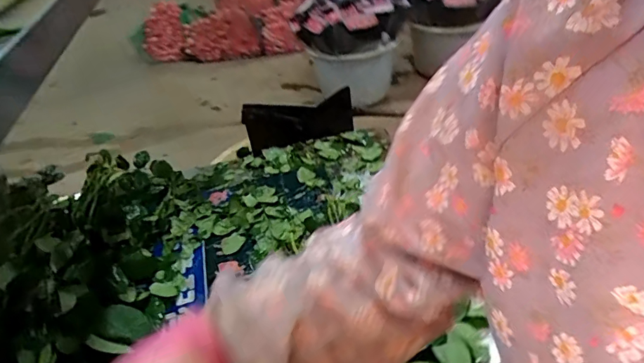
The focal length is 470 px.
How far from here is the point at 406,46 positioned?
277.0cm

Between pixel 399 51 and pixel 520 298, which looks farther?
pixel 399 51

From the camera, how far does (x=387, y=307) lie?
39.4 cm

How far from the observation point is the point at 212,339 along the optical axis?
0.389m

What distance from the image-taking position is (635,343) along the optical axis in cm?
21.5

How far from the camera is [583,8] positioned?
210mm

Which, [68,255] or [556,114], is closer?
[556,114]

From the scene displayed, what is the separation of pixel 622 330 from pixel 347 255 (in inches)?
8.41

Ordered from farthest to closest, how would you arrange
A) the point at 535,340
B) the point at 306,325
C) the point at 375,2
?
1. the point at 375,2
2. the point at 306,325
3. the point at 535,340

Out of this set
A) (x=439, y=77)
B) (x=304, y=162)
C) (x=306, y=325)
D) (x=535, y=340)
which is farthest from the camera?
(x=304, y=162)

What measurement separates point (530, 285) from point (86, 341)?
60.1 centimetres

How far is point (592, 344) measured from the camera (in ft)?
0.756

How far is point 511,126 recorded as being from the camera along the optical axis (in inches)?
9.73

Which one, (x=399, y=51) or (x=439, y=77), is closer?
(x=439, y=77)

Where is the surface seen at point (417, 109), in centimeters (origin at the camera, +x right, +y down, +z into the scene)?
(7.1, -5.4, 34.8)

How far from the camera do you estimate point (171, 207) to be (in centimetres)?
94.2

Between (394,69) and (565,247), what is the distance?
2620mm

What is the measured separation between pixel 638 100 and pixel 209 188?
0.890m

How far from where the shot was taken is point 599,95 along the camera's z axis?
0.705 feet

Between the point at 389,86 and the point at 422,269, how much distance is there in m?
2.532

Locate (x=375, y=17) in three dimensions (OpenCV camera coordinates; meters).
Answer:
(0.275, -0.839, 2.381)

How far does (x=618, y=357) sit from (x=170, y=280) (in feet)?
2.357

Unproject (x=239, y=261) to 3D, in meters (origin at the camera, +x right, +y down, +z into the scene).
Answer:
(-0.146, 0.141, 0.822)
